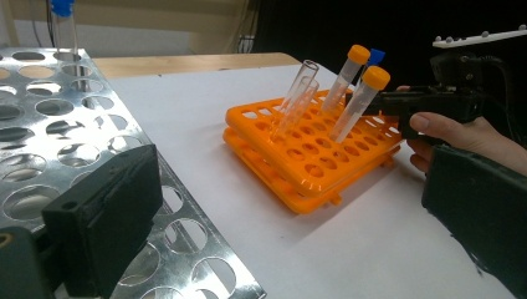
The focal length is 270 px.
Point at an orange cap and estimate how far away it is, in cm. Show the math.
Location: (375, 77)
Opposite edges: (367, 71), (386, 84)
Span in the image = sqrt((386 - 367)**2 + (84 - 71)**2) = 23 px
True span ~ 2.0 cm
Depth = focal length * true span / span in the image = 270 * 2.0 / 23 = 23.5 cm
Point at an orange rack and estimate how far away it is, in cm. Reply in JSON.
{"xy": [306, 166], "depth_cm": 23.8}
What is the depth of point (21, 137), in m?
0.138
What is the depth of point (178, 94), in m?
0.358
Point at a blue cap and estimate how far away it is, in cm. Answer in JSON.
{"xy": [375, 52], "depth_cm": 29.8}
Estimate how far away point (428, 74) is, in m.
1.009
